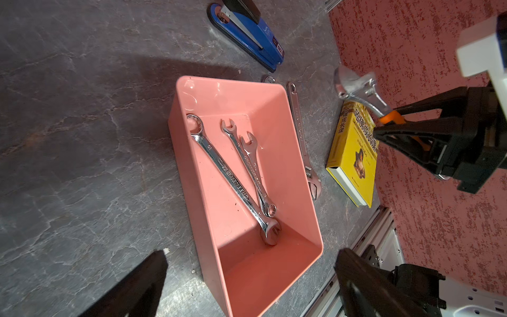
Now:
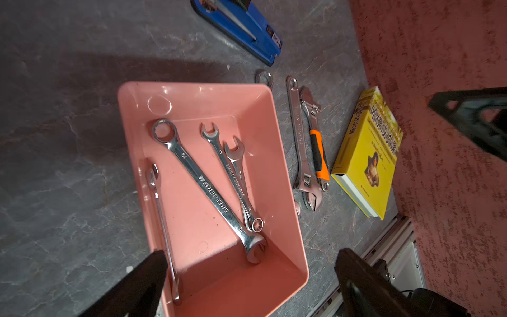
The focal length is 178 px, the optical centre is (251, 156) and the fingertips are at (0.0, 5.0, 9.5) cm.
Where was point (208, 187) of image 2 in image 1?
[230, 176]
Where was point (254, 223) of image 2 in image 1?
[269, 208]
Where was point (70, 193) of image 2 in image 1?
[113, 179]
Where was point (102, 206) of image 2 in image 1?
[140, 192]
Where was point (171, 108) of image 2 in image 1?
[197, 105]
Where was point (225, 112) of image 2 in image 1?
[240, 110]
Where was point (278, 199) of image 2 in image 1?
[291, 186]
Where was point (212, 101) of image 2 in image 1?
[232, 100]
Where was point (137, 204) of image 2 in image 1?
[170, 190]
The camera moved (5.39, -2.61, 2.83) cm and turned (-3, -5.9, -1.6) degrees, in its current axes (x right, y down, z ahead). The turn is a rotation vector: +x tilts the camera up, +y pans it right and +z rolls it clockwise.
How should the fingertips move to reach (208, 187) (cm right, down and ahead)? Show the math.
Same point in image 1: (230, 176)
Lens distortion: small
Without the rotation = (230, 176) rotated by (3, 5.9, 1.6) degrees = (248, 166)
Parallax in x = 248 - 208 = 40 px
Pixels from centre = 248 - 251 = -3 px
Depth = (focal length * move right - pixels from centre * move ahead) / parallax = (178 * 5.39 - (-3) * 2.83) / 40 = (959.42 - (-8.49)) / 40 = 967.91 / 40 = 24.2 cm
Right of the camera: about -5.9 cm
Down from the camera: about 3.9 cm
From the fingertips = (right, down, depth) - fingertips = (-5.9, 3.9, 24.2) - (0.0, 5.0, 9.5) = (-5.9, -1.1, 14.7) cm
Between the fingers? no
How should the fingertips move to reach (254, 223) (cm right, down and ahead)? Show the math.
Same point in image 1: (269, 208)
Lens distortion: small
Without the rotation = (269, 208) rotated by (3, 5.9, 1.6) degrees = (286, 199)
Parallax in x = 286 - 254 = 32 px
Pixels from centre = 286 - 251 = 35 px
Depth = (focal length * move right - pixels from centre * move ahead) / parallax = (178 * 5.39 - 35 * 2.83) / 32 = (959.42 - 99.05) / 32 = 860.37 / 32 = 26.9 cm
Right of the camera: about 0.4 cm
Down from the camera: about 9.3 cm
From the fingertips = (right, down, depth) - fingertips = (0.4, 9.3, 26.9) - (0.0, 5.0, 9.5) = (0.4, 4.3, 17.4) cm
Between the fingers? no
